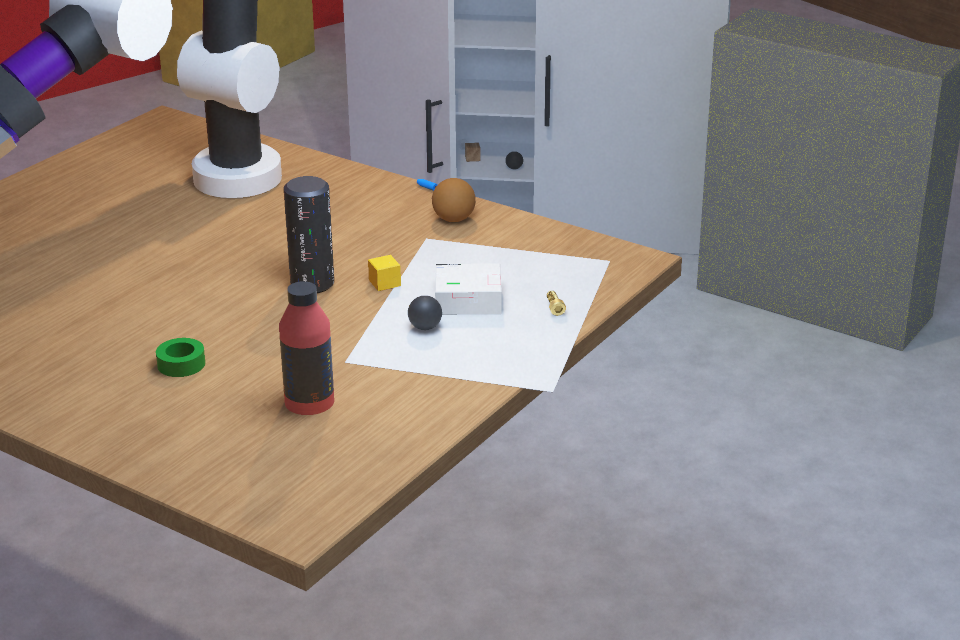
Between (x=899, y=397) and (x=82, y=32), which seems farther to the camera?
(x=899, y=397)

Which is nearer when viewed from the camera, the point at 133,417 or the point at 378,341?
the point at 133,417

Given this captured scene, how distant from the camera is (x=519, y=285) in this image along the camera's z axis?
1.975m

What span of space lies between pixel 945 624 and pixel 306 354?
132.4cm

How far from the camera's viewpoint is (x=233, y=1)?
2.086 metres

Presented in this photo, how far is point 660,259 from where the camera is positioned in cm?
203.1

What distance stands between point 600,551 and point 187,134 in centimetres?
96.6

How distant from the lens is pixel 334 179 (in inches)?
88.05

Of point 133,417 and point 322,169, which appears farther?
point 322,169

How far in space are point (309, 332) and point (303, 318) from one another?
16 mm

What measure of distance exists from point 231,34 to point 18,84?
413 millimetres

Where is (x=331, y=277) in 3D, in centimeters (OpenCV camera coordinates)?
(-17.7, -5.1, 196.3)

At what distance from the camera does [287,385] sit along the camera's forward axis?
67.92 inches

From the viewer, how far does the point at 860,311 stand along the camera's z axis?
3278mm

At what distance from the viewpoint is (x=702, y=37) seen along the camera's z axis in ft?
11.064

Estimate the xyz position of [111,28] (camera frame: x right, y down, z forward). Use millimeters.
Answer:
(-395, -313, 1762)

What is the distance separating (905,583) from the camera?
2.644 metres
